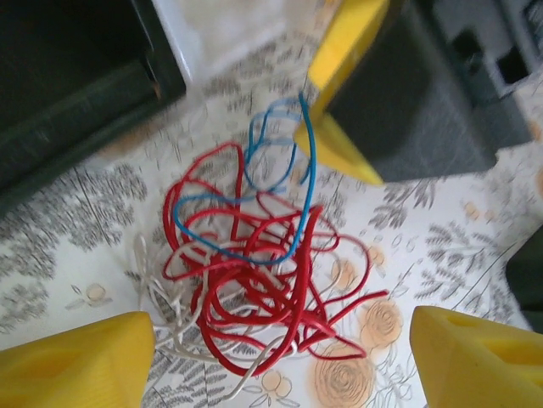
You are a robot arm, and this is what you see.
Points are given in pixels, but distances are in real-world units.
The segment joining the point at 152,349 and the point at 166,280 has a length of 3.1 inches.
Measured from the camera, the point at 78,65 is 7.1 inches away.
The distance from the camera to the point at 506,166 minus the distance to the point at 143,127 comes out to 3.7 inches.
